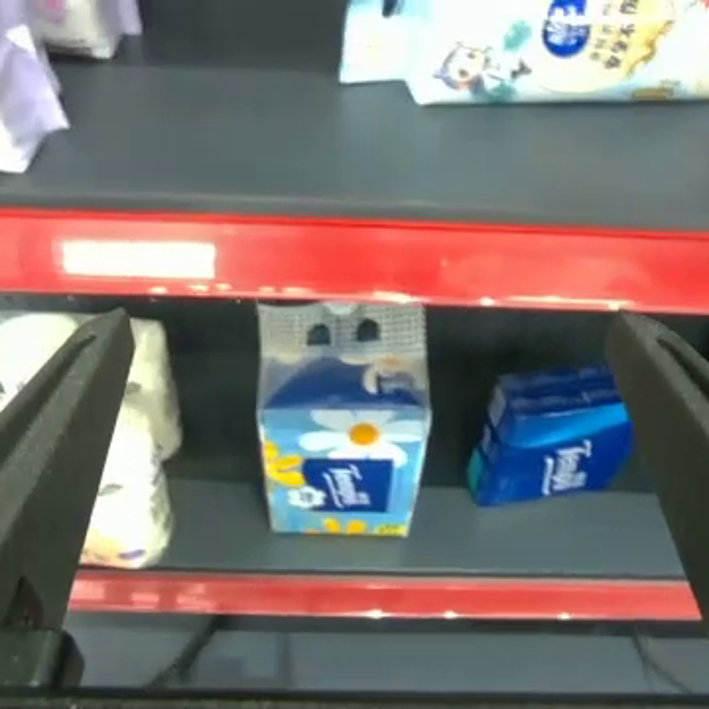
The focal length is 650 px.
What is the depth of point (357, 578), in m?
0.614
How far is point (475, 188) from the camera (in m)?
0.319
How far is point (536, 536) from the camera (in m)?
0.642
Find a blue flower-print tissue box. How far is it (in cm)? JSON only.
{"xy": [343, 375], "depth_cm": 51.1}
